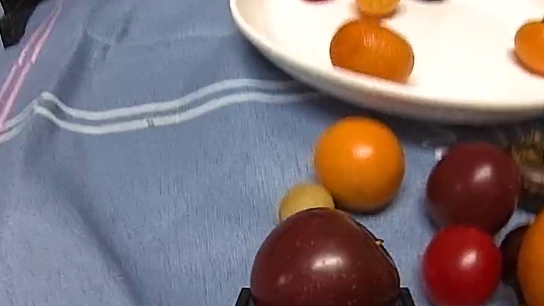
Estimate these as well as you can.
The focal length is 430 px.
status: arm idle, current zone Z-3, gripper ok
(1) So how far away from us is the white oval plate at <476, 84> in this picture?
Solution: Approximately 24.1 centimetres.
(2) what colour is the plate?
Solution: white
(3) Need depth of the dark red plum at <324, 278> from the camera.
Solution: Approximately 9.7 centimetres.
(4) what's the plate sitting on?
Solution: a blue cloth with white stripes
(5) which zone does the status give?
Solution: Z-3
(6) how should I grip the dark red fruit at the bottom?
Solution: gently, so it doesn't bruise
